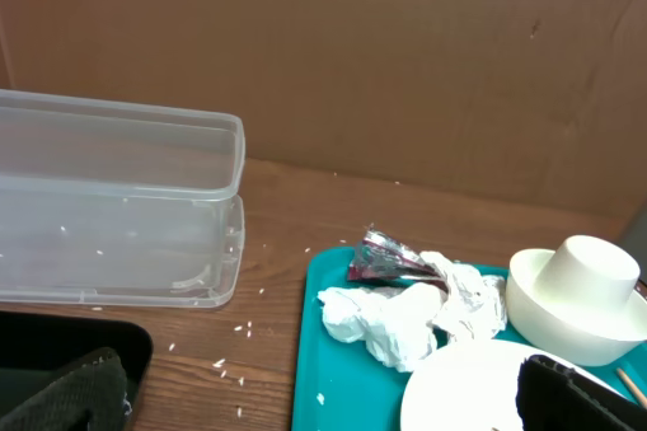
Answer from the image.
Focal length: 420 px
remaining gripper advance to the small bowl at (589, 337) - 0.172m
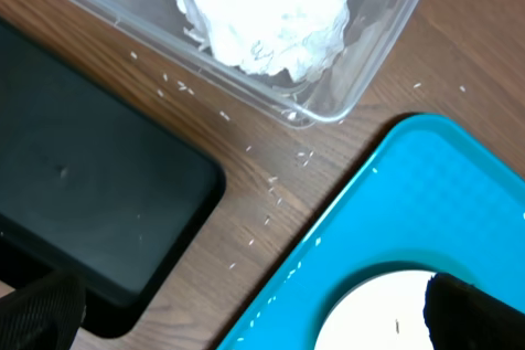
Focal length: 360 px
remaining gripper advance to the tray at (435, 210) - 0.229m
